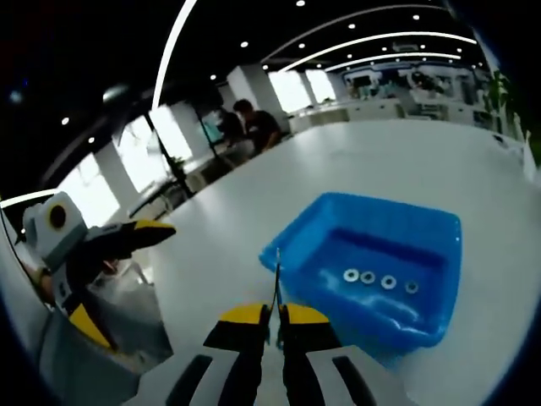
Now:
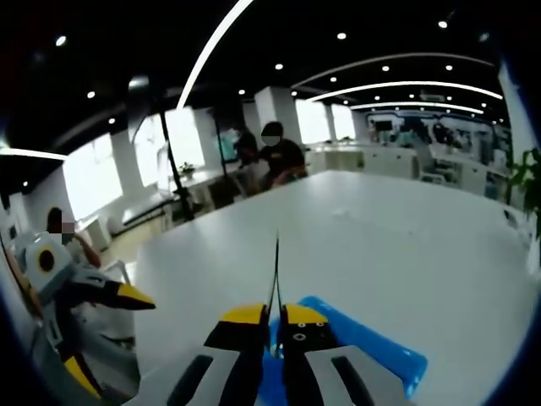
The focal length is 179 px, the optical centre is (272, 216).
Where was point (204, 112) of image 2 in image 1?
[182, 104]
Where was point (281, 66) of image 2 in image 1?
[247, 43]
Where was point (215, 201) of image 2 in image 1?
hidden
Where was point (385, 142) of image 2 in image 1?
[367, 97]
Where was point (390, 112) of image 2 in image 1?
[365, 67]
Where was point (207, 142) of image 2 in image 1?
[191, 131]
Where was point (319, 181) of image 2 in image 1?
[308, 135]
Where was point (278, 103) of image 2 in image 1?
[252, 80]
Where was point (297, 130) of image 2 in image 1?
[276, 102]
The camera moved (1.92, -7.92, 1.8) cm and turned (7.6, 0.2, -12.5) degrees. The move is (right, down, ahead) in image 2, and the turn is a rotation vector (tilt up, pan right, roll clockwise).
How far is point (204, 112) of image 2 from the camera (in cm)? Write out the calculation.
In image 1: (182, 104)
Lens distortion: too large to triangulate
Depth by eye ~ 350.9 cm
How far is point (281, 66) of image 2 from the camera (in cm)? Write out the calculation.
In image 1: (247, 43)
Lens distortion: too large to triangulate
Depth by eye ~ 247.5 cm
